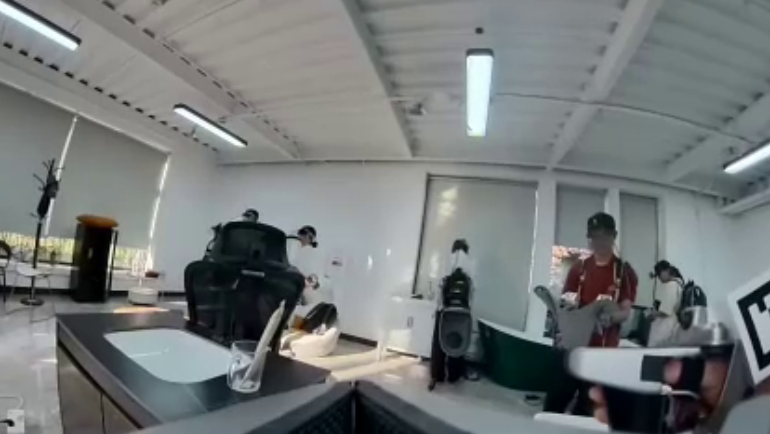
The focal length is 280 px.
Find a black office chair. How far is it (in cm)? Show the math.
Position in the image: (246, 285)
Endpoints: (186, 304), (287, 261)
Size in the image = sqrt((287 - 186)^2 + (304 - 261)^2) = 110 px
Physical size ≈ 46.4 cm
Depth = focal length * physical size / size in the image = 280 * 46.4 / 110 = 118.1 cm
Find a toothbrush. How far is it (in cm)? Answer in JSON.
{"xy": [270, 325], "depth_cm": 59.0}
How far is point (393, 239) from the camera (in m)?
3.92
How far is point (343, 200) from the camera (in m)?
4.20
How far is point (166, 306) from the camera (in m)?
3.54
